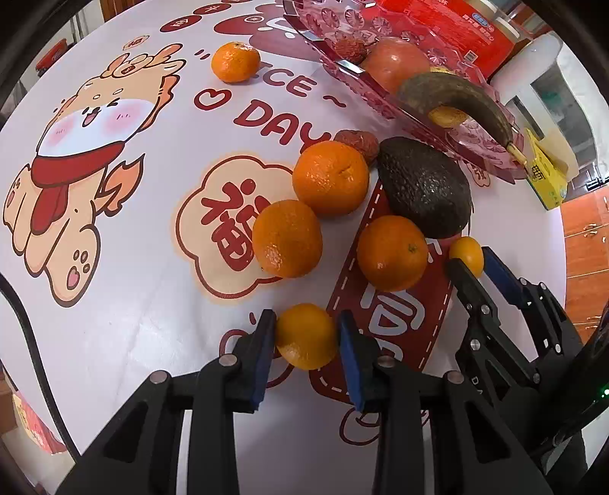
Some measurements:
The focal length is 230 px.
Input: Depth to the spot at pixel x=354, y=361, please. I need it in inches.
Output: 3.2 inches
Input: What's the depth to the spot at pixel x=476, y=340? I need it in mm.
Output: 101 millimetres
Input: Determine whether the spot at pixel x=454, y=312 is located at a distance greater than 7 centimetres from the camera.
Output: Yes
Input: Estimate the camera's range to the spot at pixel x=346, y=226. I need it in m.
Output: 0.151 metres
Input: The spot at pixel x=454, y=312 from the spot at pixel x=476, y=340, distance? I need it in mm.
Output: 66 millimetres
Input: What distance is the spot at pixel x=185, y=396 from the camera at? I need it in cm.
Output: 6.3 centimetres
